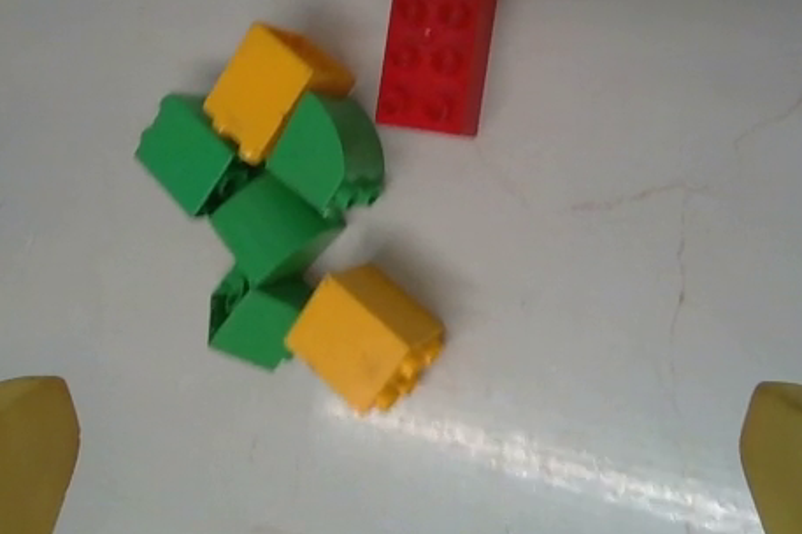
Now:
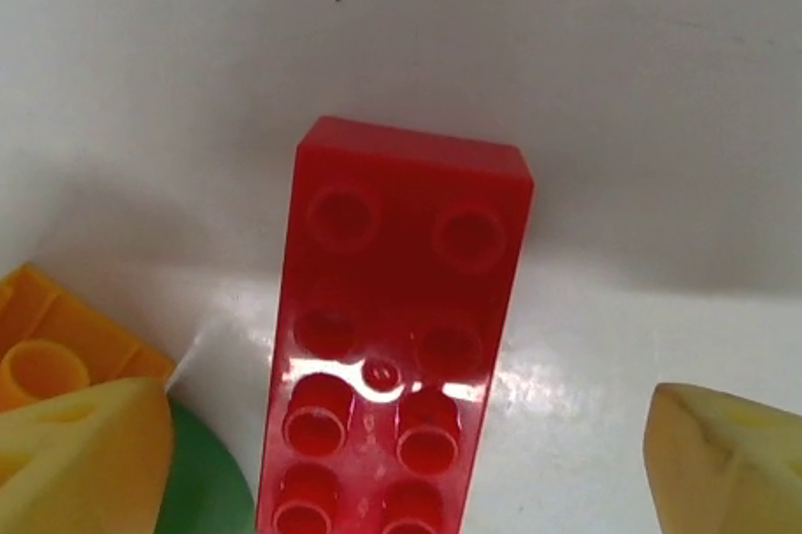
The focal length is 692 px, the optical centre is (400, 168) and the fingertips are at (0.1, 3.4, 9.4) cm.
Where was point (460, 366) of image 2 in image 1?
[457, 22]
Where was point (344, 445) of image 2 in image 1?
[409, 67]
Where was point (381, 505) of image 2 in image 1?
[424, 98]
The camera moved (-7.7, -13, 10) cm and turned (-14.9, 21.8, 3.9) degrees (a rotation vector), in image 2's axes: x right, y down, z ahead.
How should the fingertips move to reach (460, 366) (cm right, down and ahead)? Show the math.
In image 1: (457, 22)
Lens distortion: small
Without the rotation = (457, 22) rotated by (14.9, -21.8, -3.9) degrees = (159, -191)
Disparity in y = -191 − 366 = -557 px
Pixels from centre = -191 − 168 = -359 px
Depth = (focal length × move down − pixels from centre × move ahead) / disparity = (692 × (-13) − (-359) × 10) / (-557) = (-8996 − (-3590)) / (-557) = -5406 / (-557) = 9.7 cm
Right of the camera = (x − centre x) × depth / focal length = (460 − 400) × 9.7 / 692 = 0.8 cm
Down from the camera = (y − centre y) × depth / focal length = (366 − 168) × 9.7 / 692 = 2.8 cm
Offset = (right, down, depth) − fingertips = (0.8, 2.8, 9.7) − (0.1, 3.4, 9.4) = (0.7, -0.6, 0.3) cm
Between the fingers? maybe
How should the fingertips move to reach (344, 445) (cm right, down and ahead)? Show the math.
In image 1: (409, 67)
Lens distortion: small
Without the rotation = (409, 67) rotated by (14.9, -21.8, -3.9) degrees = (106, -137)
Disparity in y = -137 − 445 = -582 px
Pixels from centre = -137 − 168 = -305 px
Depth = (focal length × move down − pixels from centre × move ahead) / disparity = (692 × (-13) − (-305) × 10) / (-582) = (-8996 − (-3050)) / (-582) = -5946 / (-582) = 10.2 cm
Right of the camera = (x − centre x) × depth / focal length = (344 − 400) × 10.2 / 692 = -0.8 cm
Down from the camera = (y − centre y) × depth / focal length = (445 − 168) × 10.2 / 692 = 4.1 cm
Offset = (right, down, depth) − fingertips = (-0.8, 4.1, 10.2) − (0.1, 3.4, 9.4) = (-0.9, 0.7, 0.8) cm
Between the fingers? maybe
